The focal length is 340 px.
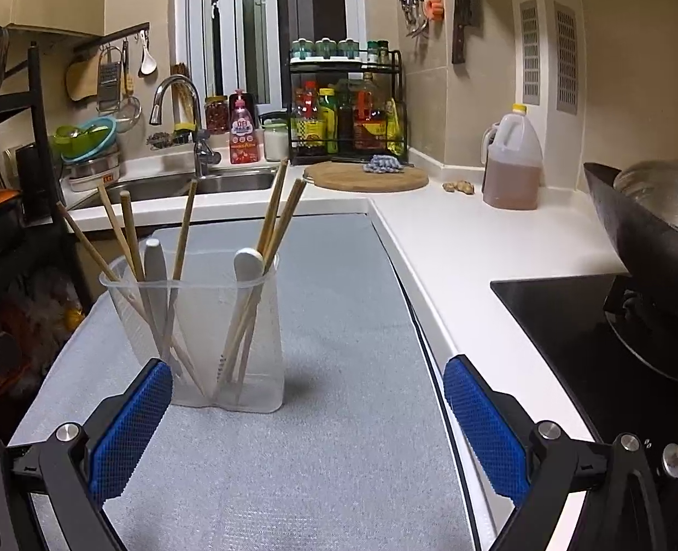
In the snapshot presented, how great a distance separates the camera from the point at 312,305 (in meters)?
0.463

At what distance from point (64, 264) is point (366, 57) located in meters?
1.168

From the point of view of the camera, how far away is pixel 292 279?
0.522m

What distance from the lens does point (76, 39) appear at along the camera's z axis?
29.83 inches

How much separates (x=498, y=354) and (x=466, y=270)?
17.4 centimetres

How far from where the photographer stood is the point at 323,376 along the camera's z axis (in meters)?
0.351

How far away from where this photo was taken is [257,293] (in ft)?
0.805

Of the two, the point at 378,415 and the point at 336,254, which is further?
the point at 336,254

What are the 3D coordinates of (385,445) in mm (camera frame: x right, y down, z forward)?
(45, 152, 274)

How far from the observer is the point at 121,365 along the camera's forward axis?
341 mm

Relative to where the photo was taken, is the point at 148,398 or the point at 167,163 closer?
the point at 148,398

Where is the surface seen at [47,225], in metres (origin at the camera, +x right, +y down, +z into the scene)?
(-0.794, -0.135, 0.654)

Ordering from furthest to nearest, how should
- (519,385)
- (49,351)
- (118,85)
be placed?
(118,85) → (49,351) → (519,385)

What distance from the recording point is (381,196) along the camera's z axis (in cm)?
75.2

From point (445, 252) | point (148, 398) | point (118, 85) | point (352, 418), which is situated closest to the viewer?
point (148, 398)

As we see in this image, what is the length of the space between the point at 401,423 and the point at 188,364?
207 mm

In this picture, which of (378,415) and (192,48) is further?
(192,48)

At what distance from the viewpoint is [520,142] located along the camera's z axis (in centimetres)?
63.6

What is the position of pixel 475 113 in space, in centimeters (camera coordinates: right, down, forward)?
(36.8, -41.9, 75.7)

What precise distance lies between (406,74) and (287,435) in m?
1.133

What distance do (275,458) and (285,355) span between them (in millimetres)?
136

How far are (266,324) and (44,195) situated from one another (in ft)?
3.057

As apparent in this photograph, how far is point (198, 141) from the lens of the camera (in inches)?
40.13
